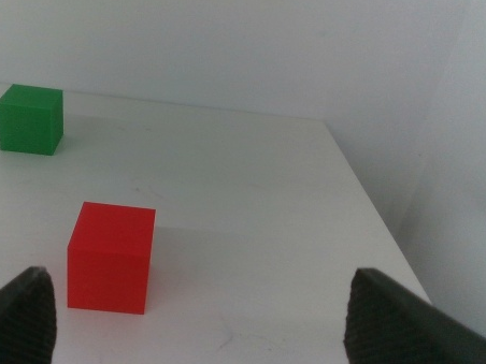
Input: depth from camera for the green cube located at x=30, y=117
[cm] Format: JSON
Output: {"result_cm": 47.2}
Input: Along the direction of approach, how far does the red cube located at x=112, y=258 lie ahead of the tips, in cm? Format: JSON
Output: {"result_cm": 16.1}
Input: Compared with the jaws, is the red cube located at x=112, y=258 on the left or the right? Format: JSON
Output: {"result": "left"}
